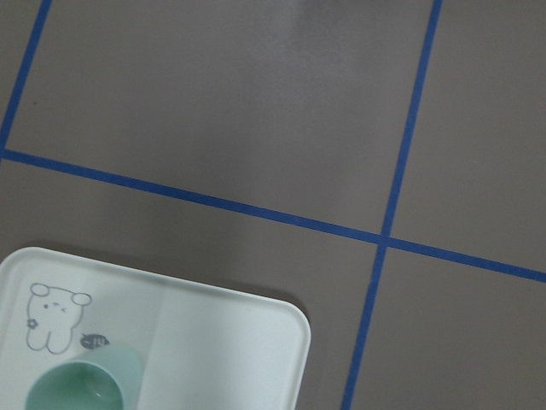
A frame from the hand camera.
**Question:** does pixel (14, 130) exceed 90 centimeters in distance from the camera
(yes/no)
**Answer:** No

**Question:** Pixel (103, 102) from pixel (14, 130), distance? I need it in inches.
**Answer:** 3.6 inches

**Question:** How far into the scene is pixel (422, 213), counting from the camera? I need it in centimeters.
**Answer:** 41.4 centimeters

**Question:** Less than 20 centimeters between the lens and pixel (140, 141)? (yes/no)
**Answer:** No

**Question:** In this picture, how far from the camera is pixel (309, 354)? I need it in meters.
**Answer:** 0.397 meters

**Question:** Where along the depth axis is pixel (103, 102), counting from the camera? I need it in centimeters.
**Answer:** 40.2 centimeters

